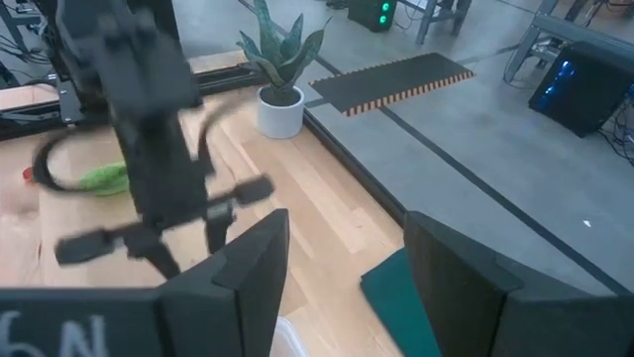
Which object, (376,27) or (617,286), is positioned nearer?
(617,286)

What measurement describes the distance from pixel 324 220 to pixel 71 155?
47.3 cm

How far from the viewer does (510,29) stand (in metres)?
3.915

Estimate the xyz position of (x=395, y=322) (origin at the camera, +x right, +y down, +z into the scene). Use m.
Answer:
(0.100, 0.184, 0.405)

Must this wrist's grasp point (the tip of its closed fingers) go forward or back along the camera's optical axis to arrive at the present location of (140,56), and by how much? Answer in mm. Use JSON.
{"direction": "forward", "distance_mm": 112}

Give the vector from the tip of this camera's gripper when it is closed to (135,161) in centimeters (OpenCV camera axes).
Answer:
(-14.9, -3.1, 13.6)

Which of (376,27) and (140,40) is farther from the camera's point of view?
(376,27)

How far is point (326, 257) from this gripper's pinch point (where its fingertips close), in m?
0.377

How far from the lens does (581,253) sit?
5.323ft

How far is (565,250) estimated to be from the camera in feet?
5.344

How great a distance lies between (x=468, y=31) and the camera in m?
3.751

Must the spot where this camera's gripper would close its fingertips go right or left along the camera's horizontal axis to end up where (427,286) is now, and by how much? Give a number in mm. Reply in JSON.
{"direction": "right", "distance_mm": 20}

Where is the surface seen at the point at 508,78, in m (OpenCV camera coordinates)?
(1.788, -0.910, 2.971)

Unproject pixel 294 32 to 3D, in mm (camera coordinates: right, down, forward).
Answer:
(-38, -255, 568)

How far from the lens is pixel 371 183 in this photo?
1.860 feet

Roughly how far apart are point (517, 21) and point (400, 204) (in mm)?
4817

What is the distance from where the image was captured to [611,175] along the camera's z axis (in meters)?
2.094

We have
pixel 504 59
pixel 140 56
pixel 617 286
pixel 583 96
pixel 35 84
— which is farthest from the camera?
pixel 504 59

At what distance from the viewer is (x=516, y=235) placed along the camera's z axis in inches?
65.82

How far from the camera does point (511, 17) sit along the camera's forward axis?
4.241 metres

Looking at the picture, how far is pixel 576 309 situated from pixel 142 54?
0.849 ft

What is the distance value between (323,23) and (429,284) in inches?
152.46

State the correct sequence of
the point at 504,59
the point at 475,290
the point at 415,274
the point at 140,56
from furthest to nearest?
the point at 504,59, the point at 140,56, the point at 415,274, the point at 475,290

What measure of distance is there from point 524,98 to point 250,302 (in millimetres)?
3290

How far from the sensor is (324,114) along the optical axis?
2.308 m

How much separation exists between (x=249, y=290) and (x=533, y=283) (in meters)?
0.057

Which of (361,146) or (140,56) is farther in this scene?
(361,146)
